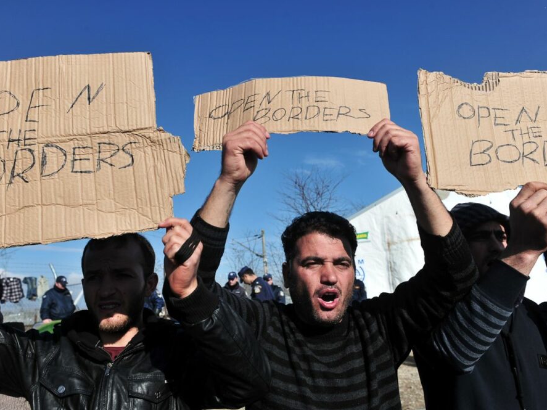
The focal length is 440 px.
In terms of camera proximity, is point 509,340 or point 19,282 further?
point 19,282

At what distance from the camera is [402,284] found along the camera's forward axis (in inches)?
79.1

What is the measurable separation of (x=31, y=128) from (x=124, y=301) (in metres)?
0.82

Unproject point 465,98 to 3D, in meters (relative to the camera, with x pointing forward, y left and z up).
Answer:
(2.03, -0.88, 0.49)

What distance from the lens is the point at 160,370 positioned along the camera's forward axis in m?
1.86

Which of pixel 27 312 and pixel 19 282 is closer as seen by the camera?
pixel 19 282

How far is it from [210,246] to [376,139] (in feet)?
2.68

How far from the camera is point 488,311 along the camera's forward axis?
1740mm

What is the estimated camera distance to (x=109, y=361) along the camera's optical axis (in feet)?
6.10

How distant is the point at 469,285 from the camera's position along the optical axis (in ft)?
6.00

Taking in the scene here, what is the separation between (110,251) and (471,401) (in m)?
1.71

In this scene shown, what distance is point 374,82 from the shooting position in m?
2.11

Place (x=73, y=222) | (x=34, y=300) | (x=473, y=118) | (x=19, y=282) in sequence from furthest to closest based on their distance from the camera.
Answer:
(x=34, y=300) > (x=19, y=282) > (x=473, y=118) > (x=73, y=222)

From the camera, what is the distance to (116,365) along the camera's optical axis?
1.85 metres

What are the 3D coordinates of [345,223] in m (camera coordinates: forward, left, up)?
(2.18, -0.36, -0.09)

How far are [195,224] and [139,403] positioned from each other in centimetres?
76

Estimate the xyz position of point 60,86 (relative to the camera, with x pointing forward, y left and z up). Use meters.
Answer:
(1.83, 0.88, 0.49)

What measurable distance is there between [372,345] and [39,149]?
1587 mm

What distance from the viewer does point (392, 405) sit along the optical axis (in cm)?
178

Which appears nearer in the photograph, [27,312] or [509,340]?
[509,340]

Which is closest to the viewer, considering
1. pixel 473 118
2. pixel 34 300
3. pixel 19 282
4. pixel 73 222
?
pixel 73 222

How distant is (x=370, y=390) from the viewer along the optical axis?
5.76ft

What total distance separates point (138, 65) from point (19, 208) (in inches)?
28.9
